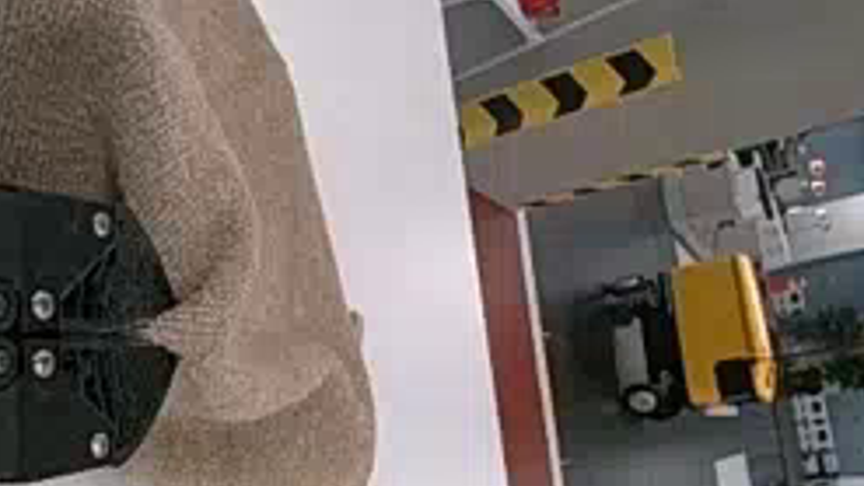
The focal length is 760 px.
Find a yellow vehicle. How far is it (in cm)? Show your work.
Position in the image: (690, 319)
Endpoints: (680, 268), (703, 405)
Span in pixels = √((703 - 680)² + (405 - 268)²) = 139 px
Physical span ≈ 71.5 cm
Distance = focal length · physical span / span in pixels = 760 · 71.5 / 139 = 390.9 cm
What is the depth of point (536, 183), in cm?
271.8
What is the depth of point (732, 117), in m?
2.320
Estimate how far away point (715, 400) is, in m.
3.733
